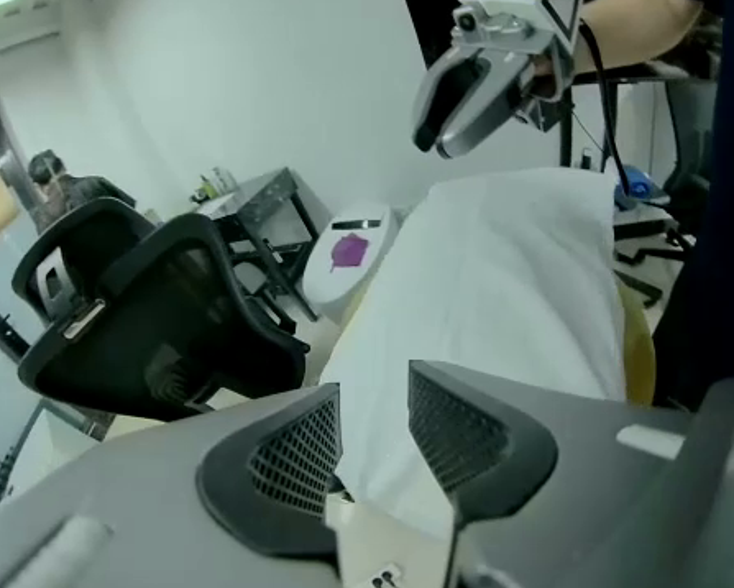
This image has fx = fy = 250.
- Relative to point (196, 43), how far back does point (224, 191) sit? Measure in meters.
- Point (224, 191) is farther by 0.710 metres.
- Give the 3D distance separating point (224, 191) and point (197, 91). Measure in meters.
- I get 0.669 metres.
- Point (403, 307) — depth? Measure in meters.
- Estimated at 0.301 metres.
